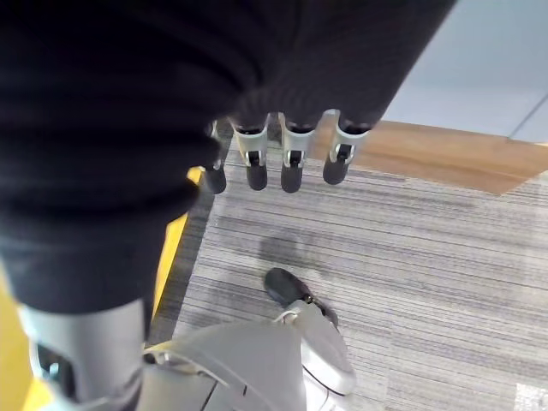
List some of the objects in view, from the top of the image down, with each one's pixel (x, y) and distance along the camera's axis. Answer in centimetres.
white cabinet: [485, 69]; 34.6 cm
white cabinet: [534, 128]; 40.9 cm

